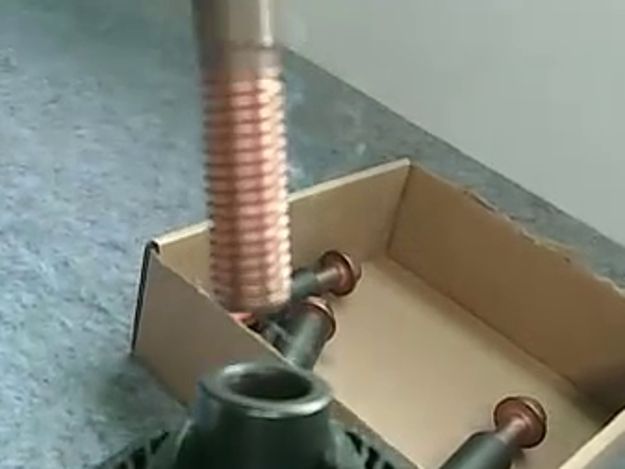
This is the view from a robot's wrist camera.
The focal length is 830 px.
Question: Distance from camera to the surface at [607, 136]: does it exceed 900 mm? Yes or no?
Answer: No

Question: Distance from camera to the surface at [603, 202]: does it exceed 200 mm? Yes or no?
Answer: Yes

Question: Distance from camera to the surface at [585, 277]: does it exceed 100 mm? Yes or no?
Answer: Yes

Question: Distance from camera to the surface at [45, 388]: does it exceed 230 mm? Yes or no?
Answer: Yes

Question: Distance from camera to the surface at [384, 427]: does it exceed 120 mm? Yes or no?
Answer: Yes

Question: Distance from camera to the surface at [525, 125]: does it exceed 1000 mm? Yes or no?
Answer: No

